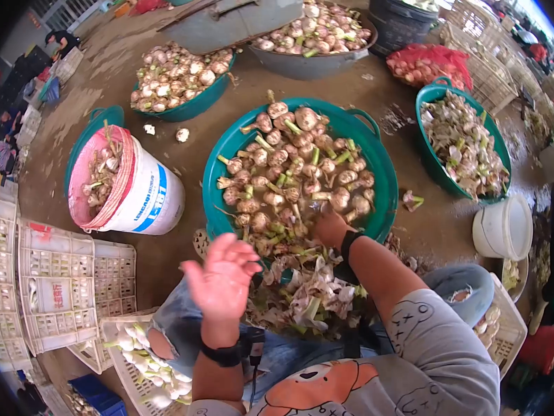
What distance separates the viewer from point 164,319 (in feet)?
1.039

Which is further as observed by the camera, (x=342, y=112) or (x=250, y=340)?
(x=342, y=112)

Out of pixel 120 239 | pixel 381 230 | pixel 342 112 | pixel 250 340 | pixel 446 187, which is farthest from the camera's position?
pixel 120 239

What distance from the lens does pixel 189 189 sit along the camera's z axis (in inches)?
31.37

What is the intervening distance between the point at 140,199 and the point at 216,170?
0.248 metres

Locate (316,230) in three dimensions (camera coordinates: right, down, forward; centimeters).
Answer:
(10.9, 6.1, 57.3)

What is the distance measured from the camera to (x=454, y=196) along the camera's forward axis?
0.684 metres

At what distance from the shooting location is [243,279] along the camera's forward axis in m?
0.313

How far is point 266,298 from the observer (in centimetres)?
57.2

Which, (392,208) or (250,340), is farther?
(392,208)

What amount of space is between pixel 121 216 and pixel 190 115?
58.6 centimetres

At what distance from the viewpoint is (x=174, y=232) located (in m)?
0.796

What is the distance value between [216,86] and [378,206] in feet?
2.415

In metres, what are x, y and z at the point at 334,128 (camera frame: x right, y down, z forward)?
(0.188, -0.264, 0.650)

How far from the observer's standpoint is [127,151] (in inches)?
16.94

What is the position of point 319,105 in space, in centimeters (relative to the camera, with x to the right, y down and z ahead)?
(13.5, -33.4, 62.6)

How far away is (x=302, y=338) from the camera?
0.519 m

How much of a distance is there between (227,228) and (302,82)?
83.5 centimetres

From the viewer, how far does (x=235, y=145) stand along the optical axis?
645mm

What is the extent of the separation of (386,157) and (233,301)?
1.813 ft

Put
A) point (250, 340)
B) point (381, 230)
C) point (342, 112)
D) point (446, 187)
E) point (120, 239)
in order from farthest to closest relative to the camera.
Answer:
1. point (120, 239)
2. point (446, 187)
3. point (342, 112)
4. point (381, 230)
5. point (250, 340)

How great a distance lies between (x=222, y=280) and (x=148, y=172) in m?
0.427

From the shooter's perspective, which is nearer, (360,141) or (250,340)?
(250,340)
